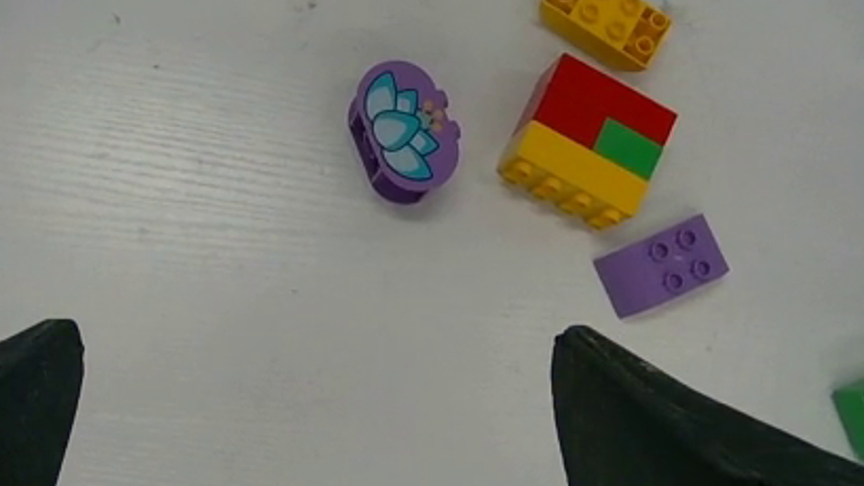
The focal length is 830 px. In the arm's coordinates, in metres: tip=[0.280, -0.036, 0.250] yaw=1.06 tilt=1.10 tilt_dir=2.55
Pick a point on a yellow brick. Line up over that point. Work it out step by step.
Yellow brick: pixel (605, 11)
Spot straight below the gripper: (252, 389)
Error right in the image ~ 0.169 m
Error up in the image ~ 0.186 m
Image right, in the arm's axes = (cos(yaw), sin(yaw)) = (cos(1.06), sin(1.06)) = (0.489, 0.872)
Image up, in the arm's axes = (-sin(yaw), cos(yaw)) = (-0.872, 0.489)
Move = error right * image right + error up * image up = 0.169 * (0.489, 0.872) + 0.186 * (-0.872, 0.489) = (-0.080, 0.238) m
New position = tip + move = (0.280, -0.036) + (-0.080, 0.238) = (0.200, 0.202) m
Distance to move = sqrt((-0.080)**2 + 0.238**2) = 0.251 m
Lined up to begin with (within 0.02 m)? 0.251 >= 0.02, so no
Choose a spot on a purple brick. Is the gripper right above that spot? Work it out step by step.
Purple brick: pixel (662, 263)
Spot straight below the gripper: (252, 389)
Error right in the image ~ 0.191 m
Error up in the image ~ 0.060 m
Image right, in the arm's axes = (cos(yaw), sin(yaw)) = (cos(1.06), sin(1.06)) = (0.489, 0.872)
Image up, in the arm's axes = (-sin(yaw), cos(yaw)) = (-0.872, 0.489)
Move = error right * image right + error up * image up = 0.191 * (0.489, 0.872) + 0.060 * (-0.872, 0.489) = (0.041, 0.196) m
New position = tip + move = (0.280, -0.036) + (0.041, 0.196) = (0.321, 0.160) m
Distance to move = sqrt(0.041**2 + 0.196**2) = 0.200 m
Lined up (within 0.02 m)? 0.200 >= 0.02, so no
